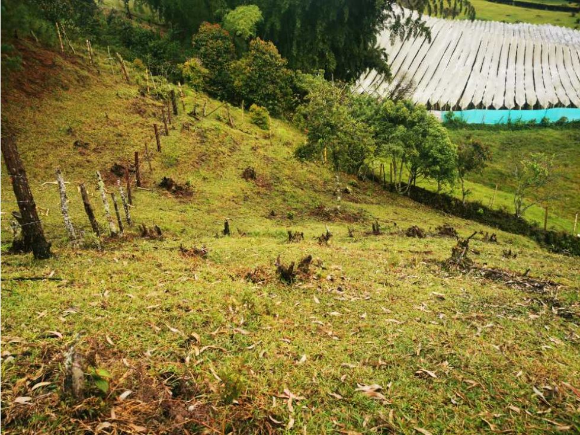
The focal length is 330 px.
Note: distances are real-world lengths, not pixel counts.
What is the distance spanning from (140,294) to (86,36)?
35.2 m

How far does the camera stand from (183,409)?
3535 mm

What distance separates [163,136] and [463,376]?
21.8 metres

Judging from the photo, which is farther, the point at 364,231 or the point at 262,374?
the point at 364,231

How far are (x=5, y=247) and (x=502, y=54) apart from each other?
62379 mm

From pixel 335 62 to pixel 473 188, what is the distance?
795 inches

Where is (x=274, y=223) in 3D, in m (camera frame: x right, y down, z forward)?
(-0.79, 0.32, 17.00)

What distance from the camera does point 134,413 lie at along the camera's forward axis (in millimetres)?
3361

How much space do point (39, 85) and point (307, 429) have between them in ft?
85.2

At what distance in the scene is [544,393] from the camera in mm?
4453

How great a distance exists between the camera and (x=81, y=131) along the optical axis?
1950 cm

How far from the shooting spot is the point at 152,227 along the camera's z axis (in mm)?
13055

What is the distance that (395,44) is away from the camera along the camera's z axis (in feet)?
168

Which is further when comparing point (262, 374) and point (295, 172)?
point (295, 172)

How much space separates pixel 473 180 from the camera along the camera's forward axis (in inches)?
1344

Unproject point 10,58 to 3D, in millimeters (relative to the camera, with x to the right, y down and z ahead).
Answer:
(-15446, -8772, 18406)

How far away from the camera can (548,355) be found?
5398 mm

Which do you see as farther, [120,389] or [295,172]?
[295,172]

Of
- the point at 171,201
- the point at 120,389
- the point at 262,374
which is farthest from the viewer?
the point at 171,201

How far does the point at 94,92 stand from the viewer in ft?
75.6

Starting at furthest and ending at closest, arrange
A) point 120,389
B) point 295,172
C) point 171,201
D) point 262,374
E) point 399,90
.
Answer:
point 399,90 → point 295,172 → point 171,201 → point 262,374 → point 120,389

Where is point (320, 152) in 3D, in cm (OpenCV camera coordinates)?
(189, -405, 2077)

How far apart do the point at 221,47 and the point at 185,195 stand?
20209mm
